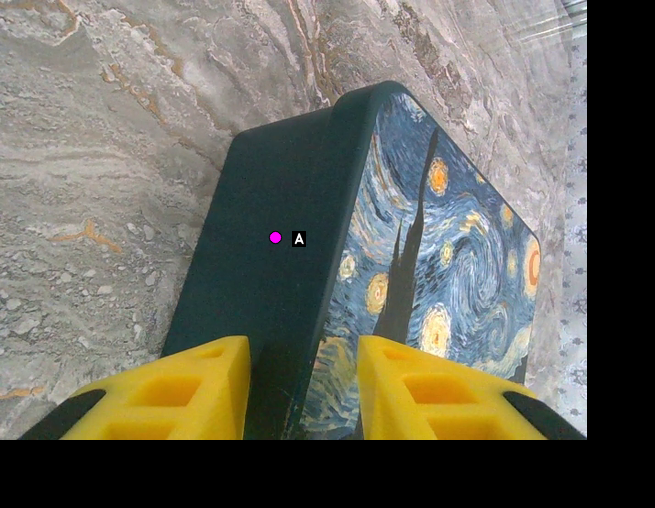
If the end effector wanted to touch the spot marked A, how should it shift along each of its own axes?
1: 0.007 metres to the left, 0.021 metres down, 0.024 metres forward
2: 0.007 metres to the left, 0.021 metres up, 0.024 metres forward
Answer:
2
